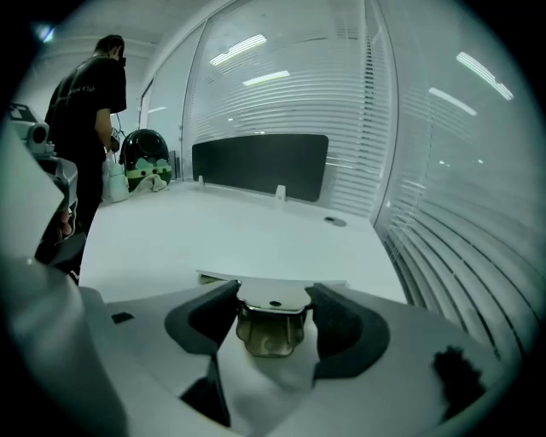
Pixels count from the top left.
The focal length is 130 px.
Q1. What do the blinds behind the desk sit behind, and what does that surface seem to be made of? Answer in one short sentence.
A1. They seem to be behind a partition made of glass.

Q2. Determine whether the spot at pixel x=233, y=156 is positioned at a distance of less than 30 centimetres from the camera.
A2. no

Q3. How much is the distance from the spot at pixel x=330, y=278 to the spot at x=213, y=239? No need to be exact. Write numbers in words.
A3. twenty-two centimetres

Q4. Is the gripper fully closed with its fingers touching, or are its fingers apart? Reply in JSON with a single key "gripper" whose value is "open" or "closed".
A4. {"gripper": "open"}

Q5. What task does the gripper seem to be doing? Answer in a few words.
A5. Possibly holding a small metal-looking object

